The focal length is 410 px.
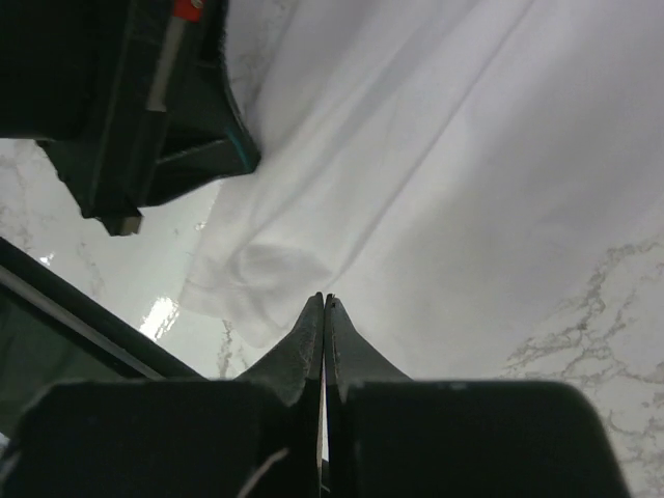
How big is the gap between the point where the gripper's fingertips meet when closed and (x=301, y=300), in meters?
0.103

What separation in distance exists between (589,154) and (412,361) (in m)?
0.150

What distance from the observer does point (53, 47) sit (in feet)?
0.338

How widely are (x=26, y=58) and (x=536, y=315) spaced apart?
0.249 m

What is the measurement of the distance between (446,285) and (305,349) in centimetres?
15.7

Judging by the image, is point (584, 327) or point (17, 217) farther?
point (17, 217)

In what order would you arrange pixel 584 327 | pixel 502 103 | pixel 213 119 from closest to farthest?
pixel 213 119
pixel 502 103
pixel 584 327

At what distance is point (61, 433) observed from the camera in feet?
0.104

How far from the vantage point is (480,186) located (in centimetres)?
21.4

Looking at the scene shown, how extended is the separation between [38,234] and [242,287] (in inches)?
5.60

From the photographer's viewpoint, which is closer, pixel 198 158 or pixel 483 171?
pixel 198 158

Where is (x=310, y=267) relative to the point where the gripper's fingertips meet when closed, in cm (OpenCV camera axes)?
(-1.0, -1.1, 9.3)

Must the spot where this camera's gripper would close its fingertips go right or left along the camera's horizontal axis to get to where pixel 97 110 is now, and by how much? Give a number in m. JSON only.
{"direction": "left", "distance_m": 0.065}

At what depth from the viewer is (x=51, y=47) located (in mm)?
103

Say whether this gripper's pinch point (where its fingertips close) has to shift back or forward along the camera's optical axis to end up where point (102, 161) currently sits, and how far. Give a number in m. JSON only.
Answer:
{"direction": "back", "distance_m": 0.027}

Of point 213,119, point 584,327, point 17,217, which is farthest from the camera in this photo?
point 17,217

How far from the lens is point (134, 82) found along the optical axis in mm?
111

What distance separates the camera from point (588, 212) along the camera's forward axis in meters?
0.210

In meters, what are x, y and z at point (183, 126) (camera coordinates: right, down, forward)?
(-0.059, -0.050, 0.163)

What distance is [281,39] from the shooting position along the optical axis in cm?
20.7

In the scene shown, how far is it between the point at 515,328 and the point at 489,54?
14.9 centimetres

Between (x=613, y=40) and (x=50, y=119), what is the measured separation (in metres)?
0.230

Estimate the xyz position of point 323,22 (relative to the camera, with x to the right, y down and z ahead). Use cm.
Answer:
(-0.3, -11.4, 20.2)

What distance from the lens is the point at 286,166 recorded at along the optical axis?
22.6 cm

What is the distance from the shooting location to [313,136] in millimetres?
219

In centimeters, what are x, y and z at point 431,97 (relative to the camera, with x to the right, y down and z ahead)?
(5.1, -7.7, 20.4)

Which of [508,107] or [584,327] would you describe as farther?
[584,327]
